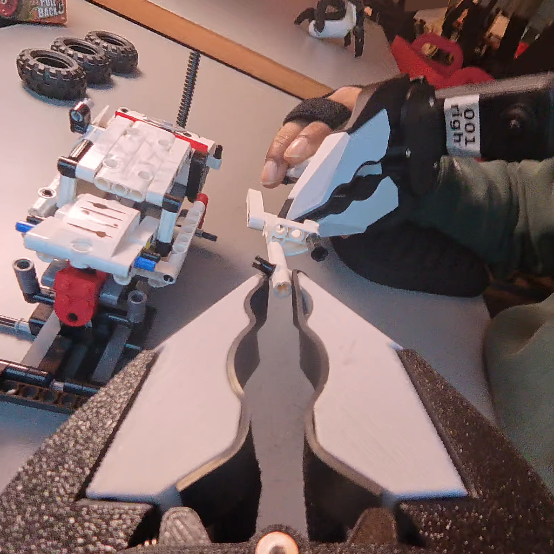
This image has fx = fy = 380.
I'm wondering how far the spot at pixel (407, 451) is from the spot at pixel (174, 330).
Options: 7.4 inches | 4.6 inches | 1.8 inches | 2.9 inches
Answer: 7.4 inches
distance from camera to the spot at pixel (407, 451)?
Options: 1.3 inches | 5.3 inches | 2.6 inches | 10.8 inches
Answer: 2.6 inches
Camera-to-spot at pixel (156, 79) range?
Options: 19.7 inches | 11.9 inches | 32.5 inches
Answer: 19.7 inches
